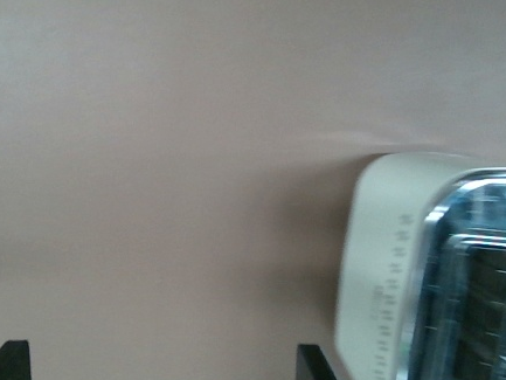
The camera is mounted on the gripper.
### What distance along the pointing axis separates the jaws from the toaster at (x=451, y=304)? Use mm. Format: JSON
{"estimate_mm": 151}

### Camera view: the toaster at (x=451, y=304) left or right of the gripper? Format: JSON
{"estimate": "right"}

